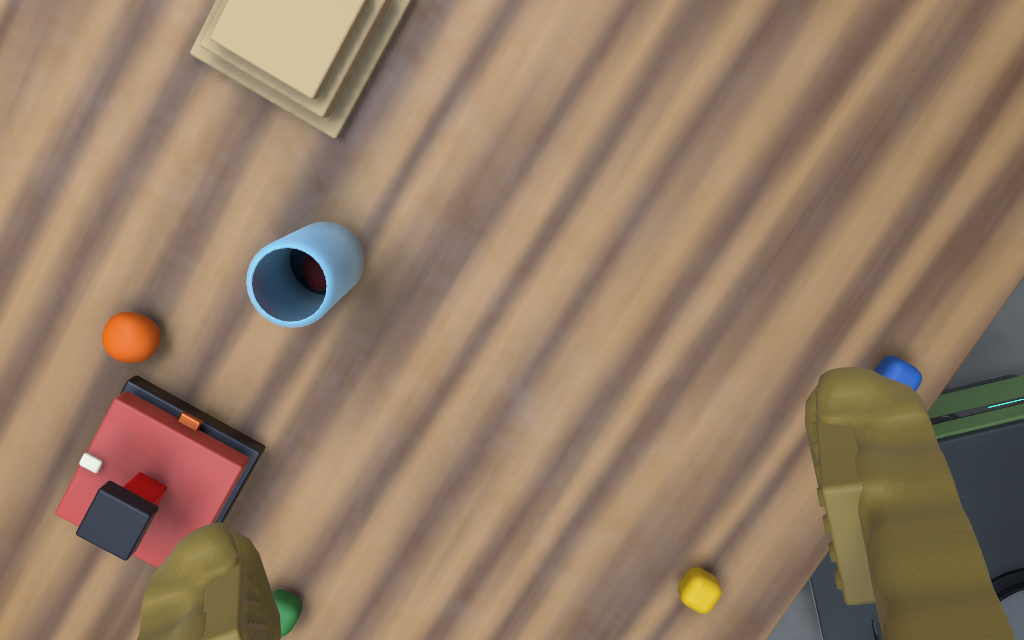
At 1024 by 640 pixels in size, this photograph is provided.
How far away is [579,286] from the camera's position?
2.140 ft

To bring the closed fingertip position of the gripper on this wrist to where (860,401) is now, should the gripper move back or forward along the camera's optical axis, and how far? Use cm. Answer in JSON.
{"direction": "back", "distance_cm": 2.0}

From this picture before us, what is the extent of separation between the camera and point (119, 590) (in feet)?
2.307

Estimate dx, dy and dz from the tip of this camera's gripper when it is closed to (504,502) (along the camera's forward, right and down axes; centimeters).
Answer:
(51.5, -1.0, 9.7)

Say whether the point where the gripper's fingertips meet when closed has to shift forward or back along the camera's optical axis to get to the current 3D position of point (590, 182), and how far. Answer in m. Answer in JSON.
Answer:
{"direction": "forward", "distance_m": 0.468}

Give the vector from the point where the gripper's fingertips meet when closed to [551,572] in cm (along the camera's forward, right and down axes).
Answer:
(52.5, 2.5, 15.0)

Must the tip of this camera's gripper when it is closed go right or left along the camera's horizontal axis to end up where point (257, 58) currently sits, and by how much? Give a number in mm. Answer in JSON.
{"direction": "left", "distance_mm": 159}

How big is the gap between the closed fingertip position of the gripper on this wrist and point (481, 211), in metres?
0.485

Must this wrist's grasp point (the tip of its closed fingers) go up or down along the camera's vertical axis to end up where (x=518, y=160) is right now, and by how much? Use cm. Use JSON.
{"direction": "up", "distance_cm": 14.0}

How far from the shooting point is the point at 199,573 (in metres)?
0.154

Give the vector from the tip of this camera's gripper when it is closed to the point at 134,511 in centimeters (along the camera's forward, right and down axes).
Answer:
(41.6, -23.6, 8.4)

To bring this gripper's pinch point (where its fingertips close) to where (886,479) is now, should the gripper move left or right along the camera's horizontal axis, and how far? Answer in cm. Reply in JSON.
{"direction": "right", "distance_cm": 4.5}

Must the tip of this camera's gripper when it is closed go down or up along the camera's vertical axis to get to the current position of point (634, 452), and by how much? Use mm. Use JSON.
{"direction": "down", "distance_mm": 60}

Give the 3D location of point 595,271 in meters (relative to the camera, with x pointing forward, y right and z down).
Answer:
(0.650, 0.057, -0.033)

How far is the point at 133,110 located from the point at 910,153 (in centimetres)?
51.5

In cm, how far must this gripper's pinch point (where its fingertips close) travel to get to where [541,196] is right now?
48.5

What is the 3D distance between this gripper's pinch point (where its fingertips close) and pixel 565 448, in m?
0.510

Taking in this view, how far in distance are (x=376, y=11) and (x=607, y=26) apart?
0.487 ft

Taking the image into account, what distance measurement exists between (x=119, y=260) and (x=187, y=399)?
0.106 meters

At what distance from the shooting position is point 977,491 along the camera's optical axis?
123.6 centimetres
